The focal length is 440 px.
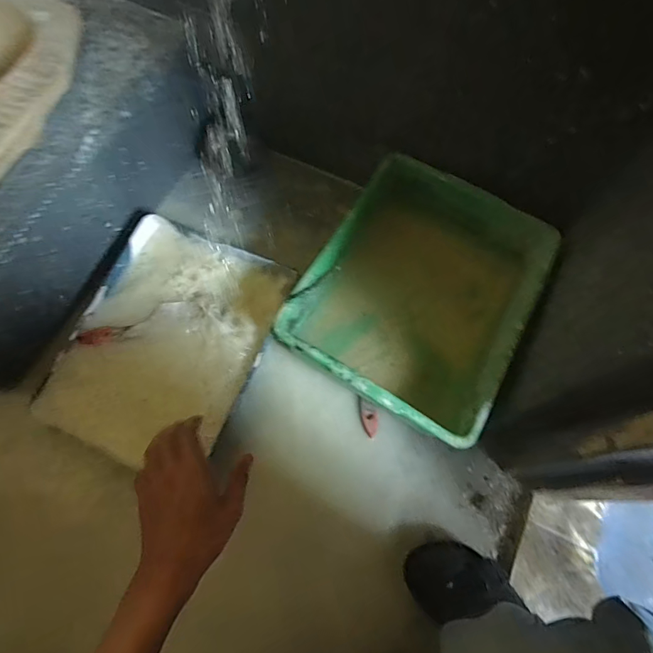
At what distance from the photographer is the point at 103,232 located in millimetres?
681

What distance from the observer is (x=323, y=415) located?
0.68 metres

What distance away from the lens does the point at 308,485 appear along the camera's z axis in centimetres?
65.8

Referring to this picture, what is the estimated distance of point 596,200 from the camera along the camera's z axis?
64.5cm

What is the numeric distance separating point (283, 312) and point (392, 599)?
0.42 meters

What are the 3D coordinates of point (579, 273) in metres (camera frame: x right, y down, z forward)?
(0.317, -0.067, 0.547)

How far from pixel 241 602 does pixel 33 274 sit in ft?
1.82

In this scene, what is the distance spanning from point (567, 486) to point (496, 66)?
1.796ft

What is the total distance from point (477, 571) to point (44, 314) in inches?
28.26

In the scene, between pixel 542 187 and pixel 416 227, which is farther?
pixel 416 227

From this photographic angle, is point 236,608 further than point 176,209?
No

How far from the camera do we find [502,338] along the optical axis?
2.111 ft

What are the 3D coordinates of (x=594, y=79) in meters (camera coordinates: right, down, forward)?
(0.317, -0.293, 0.516)

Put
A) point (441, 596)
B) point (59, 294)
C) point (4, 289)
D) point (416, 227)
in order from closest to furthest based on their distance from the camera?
point (441, 596) → point (4, 289) → point (59, 294) → point (416, 227)

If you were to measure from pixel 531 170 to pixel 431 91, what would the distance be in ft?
0.64

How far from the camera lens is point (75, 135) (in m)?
0.62

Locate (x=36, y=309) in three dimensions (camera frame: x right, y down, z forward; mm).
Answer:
(-436, -25, 655)

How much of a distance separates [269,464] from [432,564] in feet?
0.86

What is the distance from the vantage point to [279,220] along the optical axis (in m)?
0.81

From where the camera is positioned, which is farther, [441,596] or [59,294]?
[59,294]

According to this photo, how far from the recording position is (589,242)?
0.57 metres

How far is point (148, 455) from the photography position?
0.46m

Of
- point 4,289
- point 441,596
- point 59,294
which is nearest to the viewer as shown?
point 441,596
